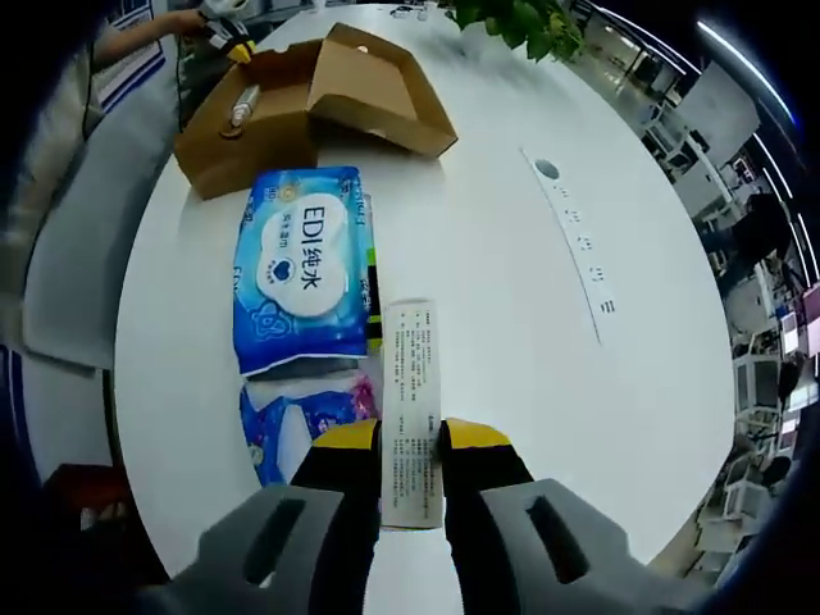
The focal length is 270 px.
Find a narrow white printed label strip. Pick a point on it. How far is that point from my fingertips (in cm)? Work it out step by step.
Where the fingertips would meet: at (433, 413), depth ~ 12.8 cm
Narrow white printed label strip: at (413, 397), depth ~ 11.7 cm
Ahead = object depth - fingertip depth = 11.7 - 12.8 = -1.1 cm
Right of the fingertips ~ -1.0 cm
Down from the fingertips ~ -1.2 cm
Distance = sqrt(ahead**2 + right**2 + down**2) = sqrt((-1.1)**2 + (-1.0)**2 + (-1.2)**2) = 1.9 cm
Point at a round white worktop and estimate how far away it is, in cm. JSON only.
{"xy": [513, 295], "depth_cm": 24.7}
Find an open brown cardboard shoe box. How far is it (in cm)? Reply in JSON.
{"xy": [308, 109], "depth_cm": 18.5}
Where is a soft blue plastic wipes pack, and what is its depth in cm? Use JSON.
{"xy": [303, 269], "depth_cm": 19.1}
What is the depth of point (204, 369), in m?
0.187
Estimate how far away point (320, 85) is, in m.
0.209
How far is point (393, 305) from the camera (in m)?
0.145
